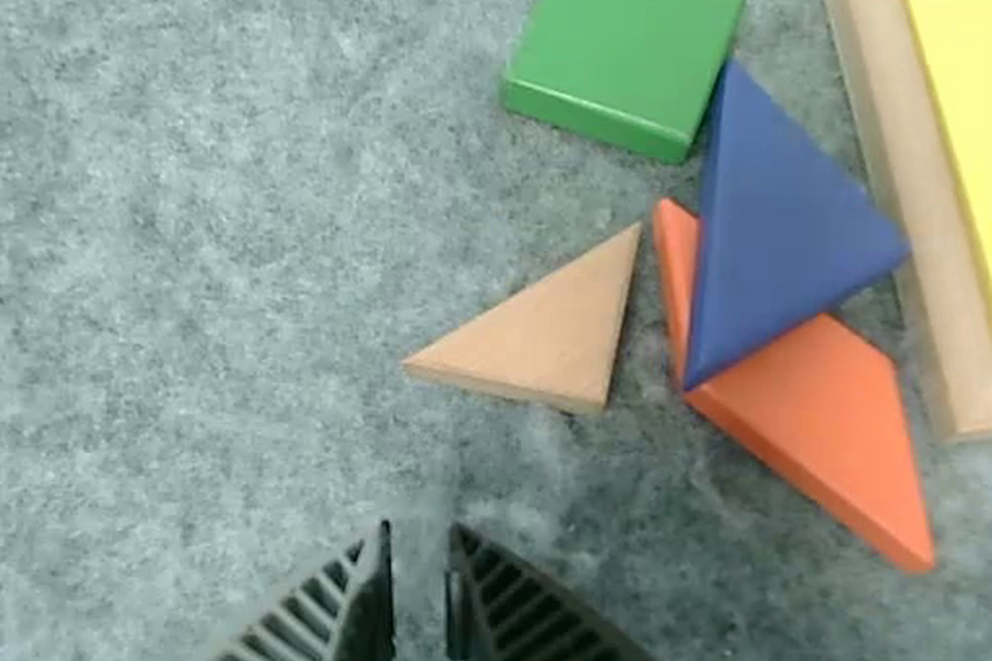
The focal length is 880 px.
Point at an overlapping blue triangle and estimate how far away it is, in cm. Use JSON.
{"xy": [773, 226], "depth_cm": 14.4}
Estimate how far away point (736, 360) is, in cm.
13.7
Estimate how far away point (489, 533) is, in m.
0.15
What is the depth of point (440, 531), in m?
0.15
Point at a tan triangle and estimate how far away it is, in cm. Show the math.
Location: (539, 329)
Edge pixels: (520, 290), (590, 410)
Size in the image = sqrt((590 - 520)^2 + (410 - 290)^2) = 139 px
Real size ≈ 2.4 cm
Depth = focal length * real size / size in the image = 880 * 2.4 / 139 = 15.2 cm
